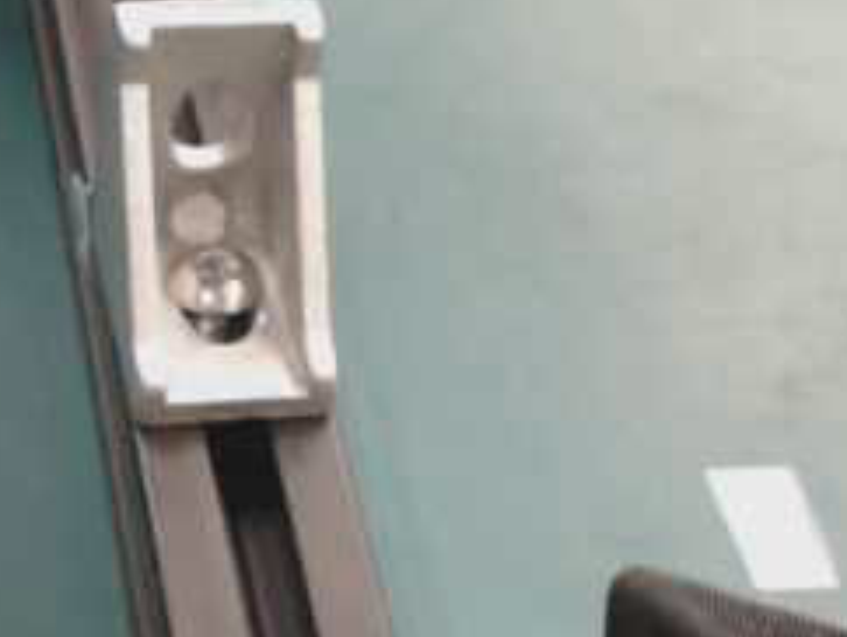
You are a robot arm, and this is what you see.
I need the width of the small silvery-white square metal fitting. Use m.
0.021 m
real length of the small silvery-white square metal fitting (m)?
0.037 m
